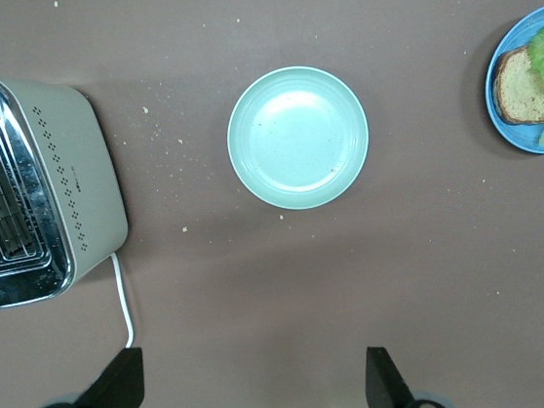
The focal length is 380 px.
<question>Please give distance of the spot at (158, 106) from the spot at (20, 208). Give it in meters.</question>
<answer>0.232 m</answer>
<question>Please tell me the depth of the spot at (20, 208) as seen from the camera. Give it in meters.</question>
<answer>0.397 m</answer>
<question>Find the real distance, not the image one, between the spot at (99, 171) and the spot at (457, 122). Give it in meters.</question>
<answer>0.511 m</answer>
<question>In the actual world, the spot at (424, 3) is how far from the spot at (2, 61) (meters)?</question>
<answer>0.593 m</answer>
